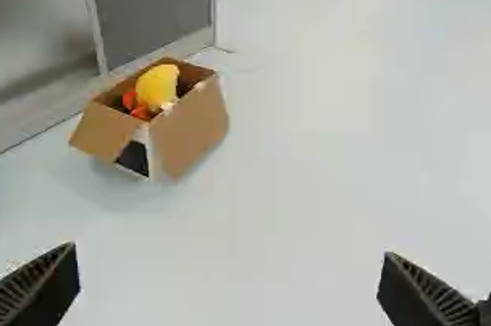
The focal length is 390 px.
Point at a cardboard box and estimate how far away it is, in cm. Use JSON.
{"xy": [168, 144], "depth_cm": 142.1}
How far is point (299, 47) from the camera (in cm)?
253.7
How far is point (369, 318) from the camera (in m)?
1.096
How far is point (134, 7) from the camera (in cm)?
186.4
